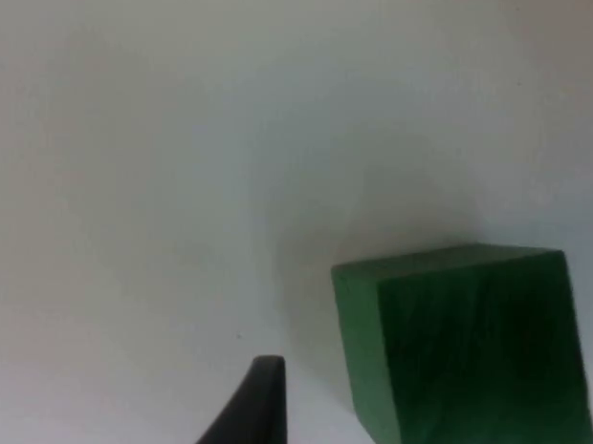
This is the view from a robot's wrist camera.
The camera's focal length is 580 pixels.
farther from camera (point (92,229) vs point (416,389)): Point (92,229).
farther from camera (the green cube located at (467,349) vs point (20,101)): Point (20,101).
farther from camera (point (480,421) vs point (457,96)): Point (457,96).
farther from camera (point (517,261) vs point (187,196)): Point (187,196).
